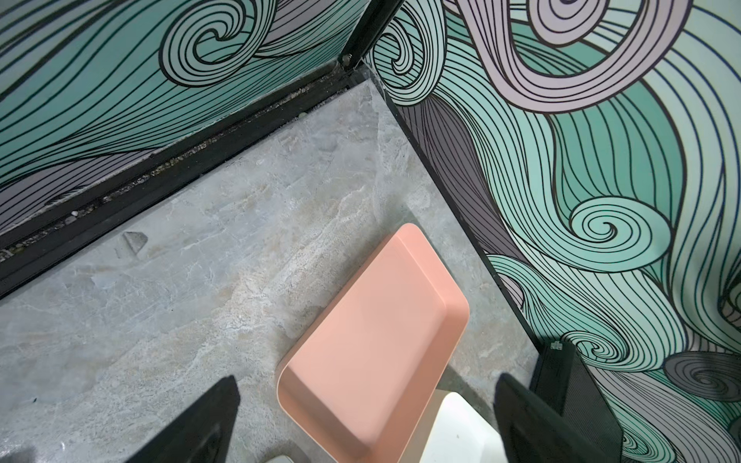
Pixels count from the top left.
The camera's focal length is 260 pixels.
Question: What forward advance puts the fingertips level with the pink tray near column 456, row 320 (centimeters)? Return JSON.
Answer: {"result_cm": 25.5}

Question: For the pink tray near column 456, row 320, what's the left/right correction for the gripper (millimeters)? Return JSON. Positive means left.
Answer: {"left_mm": -148}

